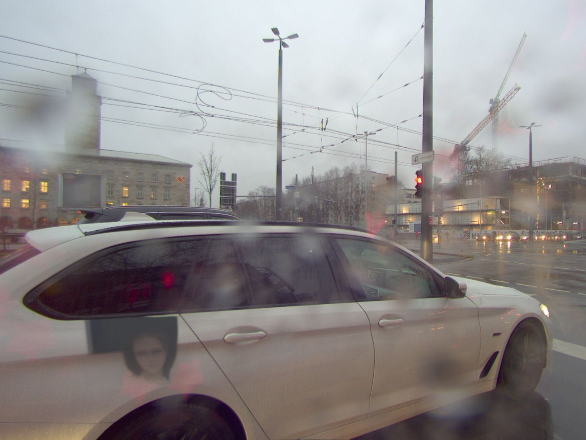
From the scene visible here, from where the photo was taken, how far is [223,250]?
209cm

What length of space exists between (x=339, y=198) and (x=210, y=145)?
1299 inches

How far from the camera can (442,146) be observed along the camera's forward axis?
1389cm

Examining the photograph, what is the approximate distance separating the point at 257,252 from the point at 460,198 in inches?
3272

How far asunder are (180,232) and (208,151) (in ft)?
70.2

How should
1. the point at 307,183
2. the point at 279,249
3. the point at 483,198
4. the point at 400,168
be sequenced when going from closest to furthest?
1. the point at 279,249
2. the point at 400,168
3. the point at 307,183
4. the point at 483,198

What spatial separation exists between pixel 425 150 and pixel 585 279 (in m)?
7.15

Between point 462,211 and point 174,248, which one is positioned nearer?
point 174,248

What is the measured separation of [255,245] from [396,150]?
13758 mm

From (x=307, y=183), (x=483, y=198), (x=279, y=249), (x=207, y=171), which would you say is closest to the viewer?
(x=279, y=249)

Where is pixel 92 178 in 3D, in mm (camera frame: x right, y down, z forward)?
(-26216, -5275, 49102)

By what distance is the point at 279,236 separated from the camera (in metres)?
2.27

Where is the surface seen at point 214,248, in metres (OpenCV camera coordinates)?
(-0.46, 0.16, 2.12)

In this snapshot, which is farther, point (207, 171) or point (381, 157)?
point (207, 171)

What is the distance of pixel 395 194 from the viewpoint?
15.3 m

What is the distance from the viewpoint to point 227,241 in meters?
2.13

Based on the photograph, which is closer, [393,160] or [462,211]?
[393,160]

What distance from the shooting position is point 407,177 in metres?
14.9

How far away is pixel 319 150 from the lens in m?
23.2

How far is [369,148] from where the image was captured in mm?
15008

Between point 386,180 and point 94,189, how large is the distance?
45466mm

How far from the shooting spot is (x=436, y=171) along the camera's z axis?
14.1 meters

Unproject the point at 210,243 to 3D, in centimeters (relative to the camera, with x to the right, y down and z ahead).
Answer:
(-46, 13, 207)
